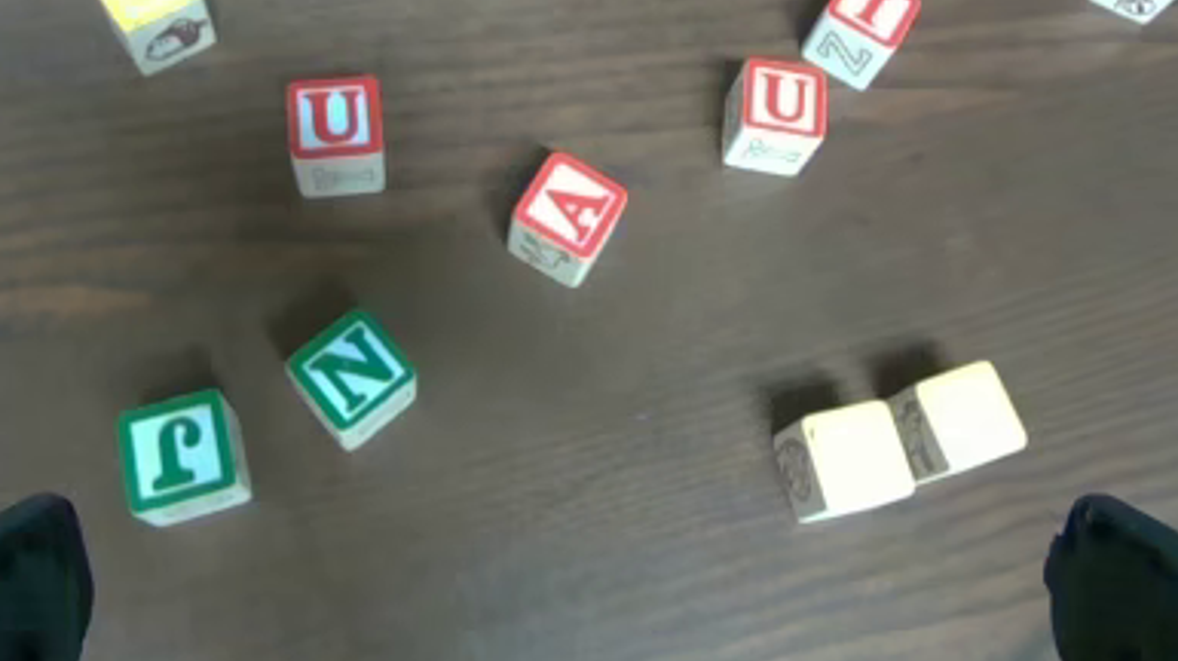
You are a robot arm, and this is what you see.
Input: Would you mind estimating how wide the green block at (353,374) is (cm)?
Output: 3.0 centimetres
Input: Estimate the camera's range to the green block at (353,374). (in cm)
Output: 30.0 centimetres
